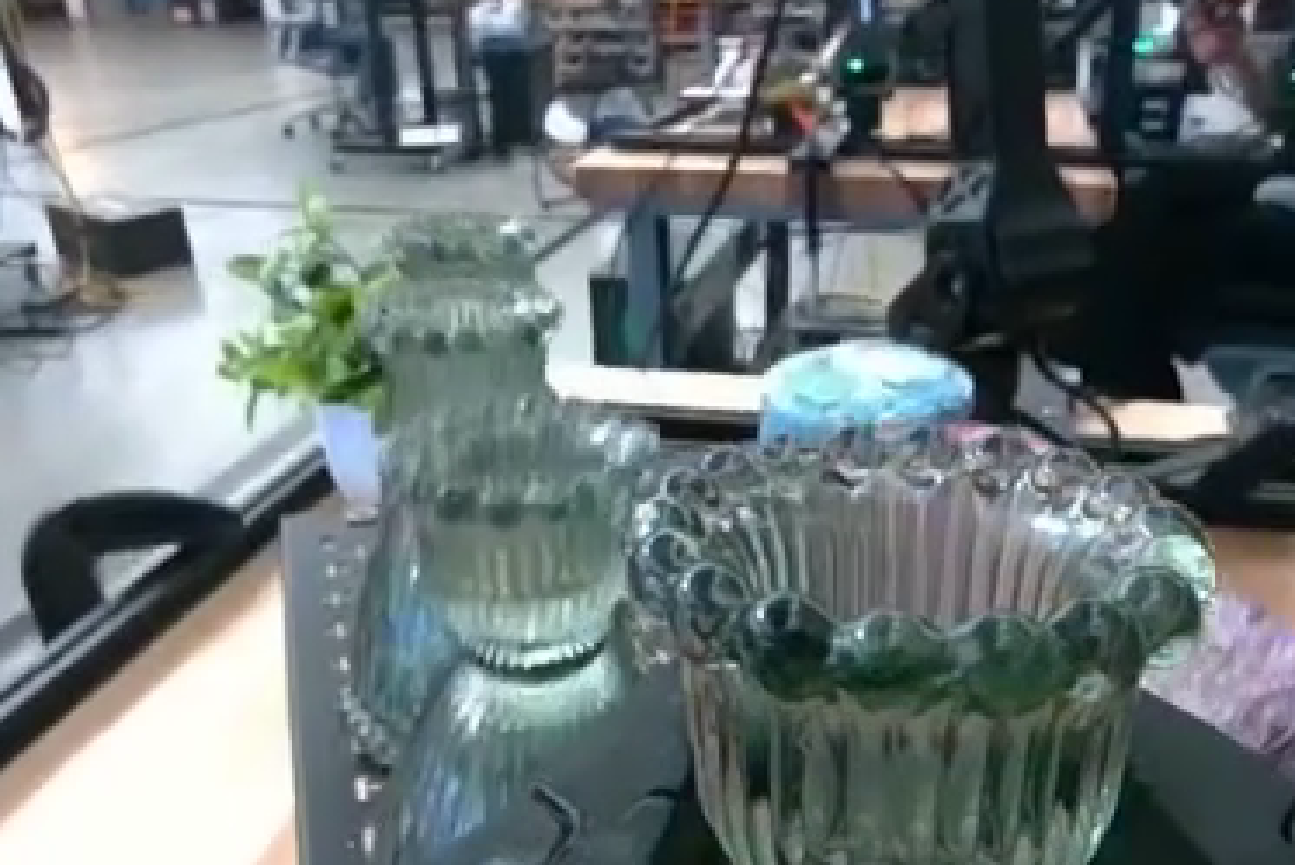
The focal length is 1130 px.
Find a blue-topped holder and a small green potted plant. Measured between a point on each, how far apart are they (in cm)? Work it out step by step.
Blue-topped holder: pixel (866, 383), depth ≈ 32.9 cm
Small green potted plant: pixel (296, 359), depth ≈ 57.4 cm
Difference across the image ≈ 27.6 cm
Depth difference = 57.4 − 32.9 = 24.5 cm
Total distance = √(difference across the image² + depth difference²) = √(27.6² + 24.5²) = 36.9 cm
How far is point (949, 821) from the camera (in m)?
0.07
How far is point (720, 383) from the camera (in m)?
0.79
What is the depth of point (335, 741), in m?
0.24
